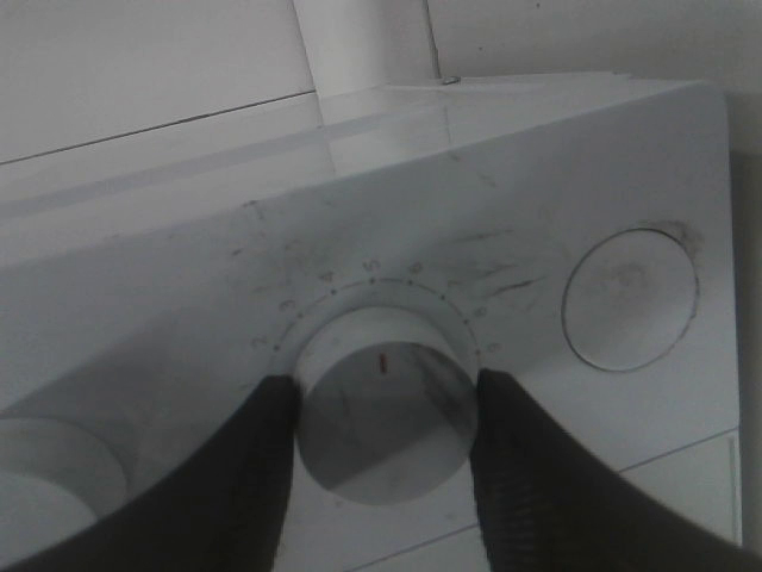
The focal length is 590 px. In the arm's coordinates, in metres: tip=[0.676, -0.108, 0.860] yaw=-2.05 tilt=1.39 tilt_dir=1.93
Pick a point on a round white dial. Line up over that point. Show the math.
Round white dial: pixel (382, 383)
Spot straight below the gripper: (382, 417)
Error right in the image ≈ -0.005 m
Error up in the image ≈ 0.009 m
Image right, in the arm's axes = (cos(yaw), sin(yaw)) = (cos(-2.05), sin(-2.05)) = (-0.461, -0.887)
Image up, in the arm's axes = (-sin(yaw), cos(yaw)) = (0.887, -0.461)
Move = error right × image right + error up × image up = -0.005 × (-0.461, -0.887) + 0.009 × (0.887, -0.461) = (0.010, 0.000) m
New position = tip + move = (0.676, -0.108) + (0.010, 0.000) = (0.686, -0.108) m
Length of the move = √(0.010² + 0.000²) = 0.010 m
Lined up already (within 0.02 m)? 0.010 < 0.02, so yes
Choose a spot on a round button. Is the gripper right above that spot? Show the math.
Round button: pixel (628, 298)
Spot straight below the gripper: (382, 417)
Error right in the image ≈ -0.013 m, after correcting for the viewing angle (in raw pixels, the point is right of the landing spot)
Error up in the image ≈ -0.012 m, after correcting for the viewing angle (in raw pixels, the point is above the landing spot)
Image right, in the arm's axes = (cos(yaw), sin(yaw)) = (cos(-2.05), sin(-2.05)) = (-0.461, -0.887)
Image up, in the arm's axes = (-sin(yaw), cos(yaw)) = (0.887, -0.461)
Move = error right × image right + error up × image up = -0.013 × (-0.461, -0.887) + (-0.012) × (0.887, -0.461) = (-0.005, 0.017) m
New position = tip + move = (0.676, -0.108) + (-0.005, 0.017) = (0.671, -0.091) m
Length of the move = √((-0.005)² + 0.017²) = 0.018 m
Lined up (within 0.02 m)? 0.018 < 0.02, so yes
